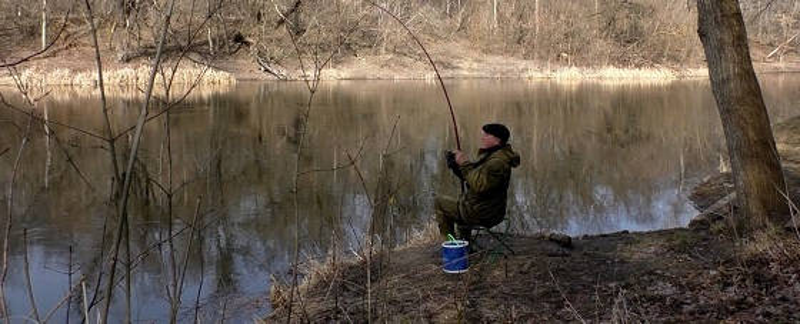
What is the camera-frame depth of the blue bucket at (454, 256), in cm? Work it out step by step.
Opposite edges: (454, 239), (454, 273)
Physical size parallel to the image plane ≈ 22.5 cm
Size in pixels = 273 − 239 = 34 px
Focal length ≈ 770 px
Distance = focal length × physical size / size in pixels = 770 × 22.5 / 34 = 509.6 cm
